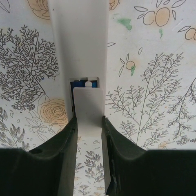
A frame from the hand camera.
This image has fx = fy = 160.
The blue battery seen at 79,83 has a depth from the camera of 4.9 in.
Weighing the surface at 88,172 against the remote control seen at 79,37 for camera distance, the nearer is the remote control seen at 79,37.
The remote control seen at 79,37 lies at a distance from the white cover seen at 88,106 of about 2.3 in.
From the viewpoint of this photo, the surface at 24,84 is 5.7 in away.
